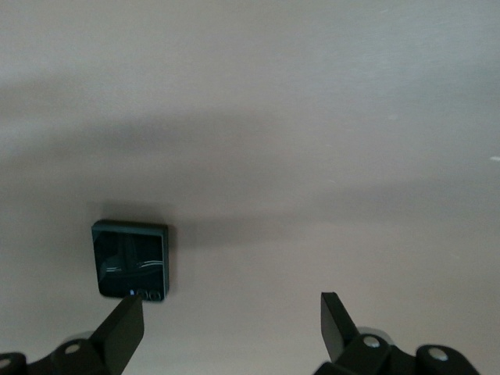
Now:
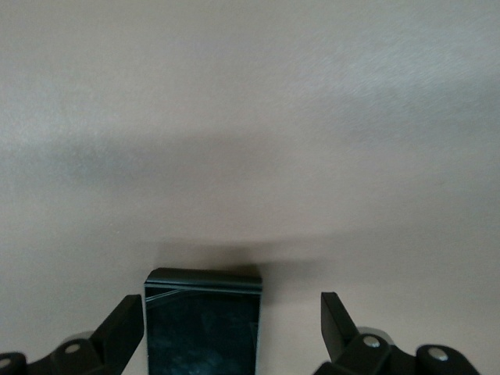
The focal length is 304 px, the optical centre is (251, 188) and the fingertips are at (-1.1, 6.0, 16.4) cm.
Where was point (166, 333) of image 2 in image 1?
[106, 259]
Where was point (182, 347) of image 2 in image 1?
[118, 269]
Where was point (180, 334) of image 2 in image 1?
[115, 259]
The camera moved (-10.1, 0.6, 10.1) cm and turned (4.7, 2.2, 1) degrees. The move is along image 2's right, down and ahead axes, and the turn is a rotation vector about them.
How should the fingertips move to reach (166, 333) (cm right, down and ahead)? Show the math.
Match in image 1: (106, 259)
Lens distortion: small
Corrected for the turn = (106, 259) rotated by (-4.7, -2.2, -1) degrees = (89, 290)
Parallax in x = 89 - 166 = -77 px
Pixels from centre = 89 - 251 = -162 px
Depth = (focal length × move right - pixels from centre × move ahead) / parallax = (304 × (-10.1) - (-162) × 10.1) / (-77) = (-3070.4 - (-1636.2)) / (-77) = -1434.2 / (-77) = 18.6 cm
Right of the camera = (x - centre x) × depth / focal length = (166 - 251) × 18.6 / 304 = -5.2 cm
Down from the camera = (y - centre y) × depth / focal length = (333 - 188) × 18.6 / 304 = 8.9 cm
From the fingertips = (right, down, depth) - fingertips = (-5.2, 8.9, 18.6) - (-1.1, 6.0, 16.4) = (-4.1, 2.9, 2.2) cm
Would the fingertips close on that exact spot? no
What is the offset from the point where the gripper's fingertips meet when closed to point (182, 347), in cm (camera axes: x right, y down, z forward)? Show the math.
Match in image 1: (118, 269)
Lens distortion: small
Corrected for the turn = (118, 269) rotated by (-4.7, -2.2, -1) degrees = (102, 301)
Parallax in x = 102 - 182 = -80 px
Pixels from centre = 102 - 251 = -149 px
Depth = (focal length × move right - pixels from centre × move ahead) / parallax = (304 × (-10.1) - (-149) × 10.1) / (-80) = (-3070.4 - (-1504.9)) / (-80) = -1565.5 / (-80) = 19.6 cm
Right of the camera ≈ -4.5 cm
Down from the camera ≈ 10.4 cm
From the fingertips = (right, down, depth) - fingertips = (-4.5, 10.4, 19.6) - (-1.1, 6.0, 16.4) = (-3.4, 4.4, 3.2) cm
Would the fingertips close on that exact spot? no
